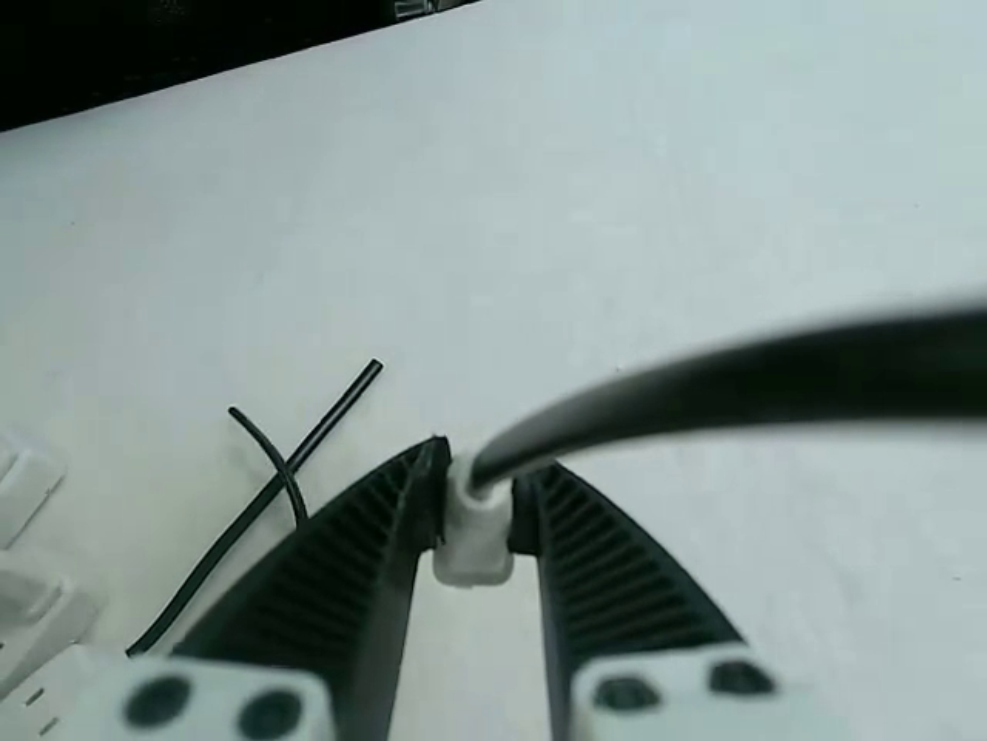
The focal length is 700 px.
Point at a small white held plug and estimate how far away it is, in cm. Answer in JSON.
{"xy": [474, 541], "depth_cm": 12.1}
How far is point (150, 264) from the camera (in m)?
0.315
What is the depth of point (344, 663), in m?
0.081
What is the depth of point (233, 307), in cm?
29.5
